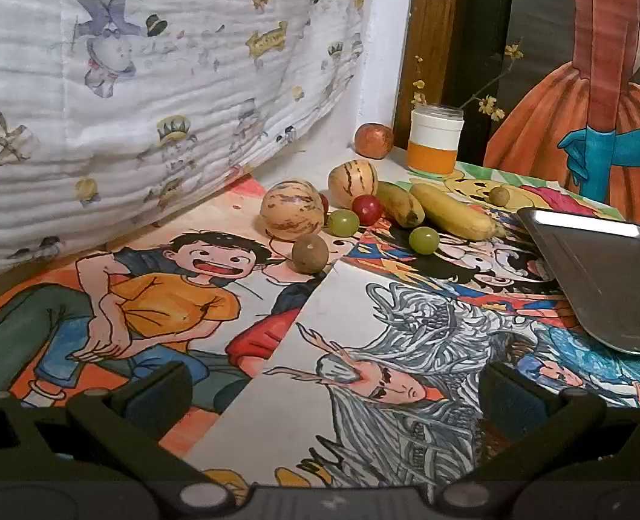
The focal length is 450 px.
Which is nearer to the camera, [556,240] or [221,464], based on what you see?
[221,464]

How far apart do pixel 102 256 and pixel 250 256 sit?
111mm

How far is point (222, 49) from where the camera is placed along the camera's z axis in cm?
30.9

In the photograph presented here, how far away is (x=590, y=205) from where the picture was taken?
0.662 m

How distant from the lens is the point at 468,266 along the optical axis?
371 mm

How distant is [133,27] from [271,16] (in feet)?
0.550

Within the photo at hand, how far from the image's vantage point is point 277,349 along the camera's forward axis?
0.230 meters

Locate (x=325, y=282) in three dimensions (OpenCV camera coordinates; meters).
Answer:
(0.003, 0.014, 0.293)

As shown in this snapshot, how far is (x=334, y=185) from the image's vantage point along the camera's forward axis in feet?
1.499

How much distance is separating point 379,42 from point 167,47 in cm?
57.1

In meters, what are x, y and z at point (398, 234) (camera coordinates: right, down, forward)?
(0.074, -0.024, 0.419)

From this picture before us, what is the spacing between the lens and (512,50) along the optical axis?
0.535 meters

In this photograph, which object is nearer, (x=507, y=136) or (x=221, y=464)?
(x=221, y=464)

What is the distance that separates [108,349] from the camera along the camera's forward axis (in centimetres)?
20.4

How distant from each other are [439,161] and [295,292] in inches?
17.88

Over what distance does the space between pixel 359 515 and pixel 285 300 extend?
230mm

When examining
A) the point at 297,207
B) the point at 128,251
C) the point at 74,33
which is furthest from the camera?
the point at 297,207

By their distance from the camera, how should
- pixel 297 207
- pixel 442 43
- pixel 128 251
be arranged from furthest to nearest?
1. pixel 442 43
2. pixel 297 207
3. pixel 128 251

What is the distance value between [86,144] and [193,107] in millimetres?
100

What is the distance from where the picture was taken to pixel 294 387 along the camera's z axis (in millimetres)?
204

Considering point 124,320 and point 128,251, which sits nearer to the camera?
point 124,320

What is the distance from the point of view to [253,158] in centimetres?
42.7

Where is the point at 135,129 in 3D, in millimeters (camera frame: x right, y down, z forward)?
(-114, -80, 252)
